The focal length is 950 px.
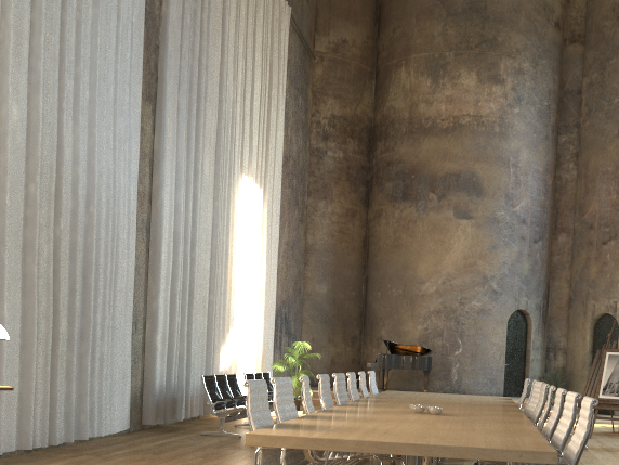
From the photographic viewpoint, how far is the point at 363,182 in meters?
26.5

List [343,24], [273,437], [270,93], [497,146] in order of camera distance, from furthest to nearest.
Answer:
[343,24], [497,146], [270,93], [273,437]

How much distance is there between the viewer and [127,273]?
12.4m

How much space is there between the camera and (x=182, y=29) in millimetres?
14650

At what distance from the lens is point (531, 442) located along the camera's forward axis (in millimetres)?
5042

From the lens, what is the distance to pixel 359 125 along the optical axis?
86.8 ft

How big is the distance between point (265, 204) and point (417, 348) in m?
5.77

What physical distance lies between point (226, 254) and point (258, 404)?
11.6m

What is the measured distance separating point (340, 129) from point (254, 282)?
8031 mm

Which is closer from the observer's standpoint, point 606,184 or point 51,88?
point 51,88

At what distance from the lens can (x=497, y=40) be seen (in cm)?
2494

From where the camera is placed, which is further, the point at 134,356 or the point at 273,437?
the point at 134,356

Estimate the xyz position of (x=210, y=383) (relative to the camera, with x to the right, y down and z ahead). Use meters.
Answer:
(-1.41, 2.11, 13.39)

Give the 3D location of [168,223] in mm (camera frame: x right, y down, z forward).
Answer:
(-2008, -101, 13950)

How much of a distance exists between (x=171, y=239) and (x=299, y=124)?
10599 mm

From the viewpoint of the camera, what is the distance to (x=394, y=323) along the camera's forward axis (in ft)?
81.4

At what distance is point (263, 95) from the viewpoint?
769 inches

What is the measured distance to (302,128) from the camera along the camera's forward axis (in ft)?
80.4

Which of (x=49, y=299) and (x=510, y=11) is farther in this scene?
(x=510, y=11)

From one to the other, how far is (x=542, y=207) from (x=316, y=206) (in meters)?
5.95

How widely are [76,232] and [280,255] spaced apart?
11587 mm

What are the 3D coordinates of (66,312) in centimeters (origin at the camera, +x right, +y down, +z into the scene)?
(-265, 88, 1057)

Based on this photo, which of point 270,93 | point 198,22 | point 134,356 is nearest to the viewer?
point 134,356
